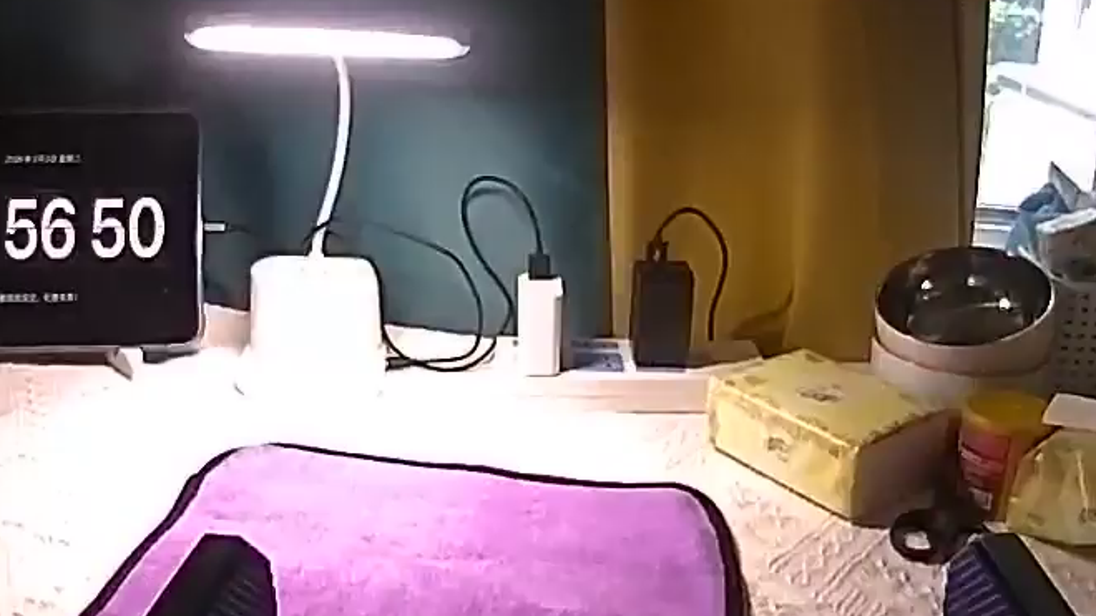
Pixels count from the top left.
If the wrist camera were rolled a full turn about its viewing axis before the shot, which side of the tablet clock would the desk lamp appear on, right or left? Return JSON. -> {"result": "right"}
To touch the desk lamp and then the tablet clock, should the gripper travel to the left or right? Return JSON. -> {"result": "left"}
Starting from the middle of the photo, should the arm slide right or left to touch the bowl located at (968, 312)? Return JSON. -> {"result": "right"}
